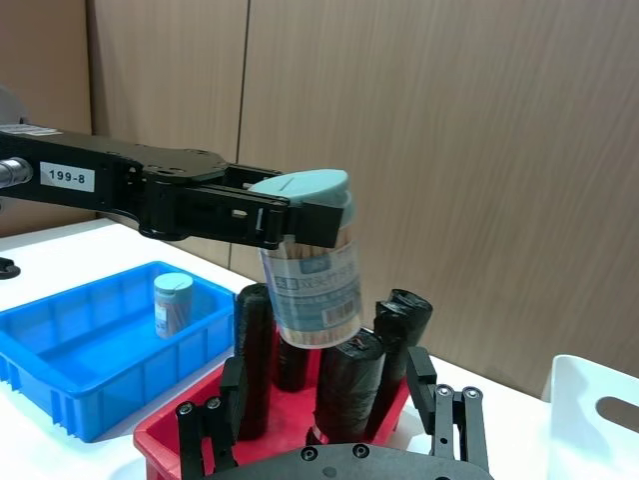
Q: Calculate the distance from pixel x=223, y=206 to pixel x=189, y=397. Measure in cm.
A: 27.2 cm
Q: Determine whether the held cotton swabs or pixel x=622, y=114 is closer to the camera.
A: the held cotton swabs
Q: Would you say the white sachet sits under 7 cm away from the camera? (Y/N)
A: white sachet not found
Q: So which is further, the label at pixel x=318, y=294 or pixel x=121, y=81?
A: pixel x=121, y=81
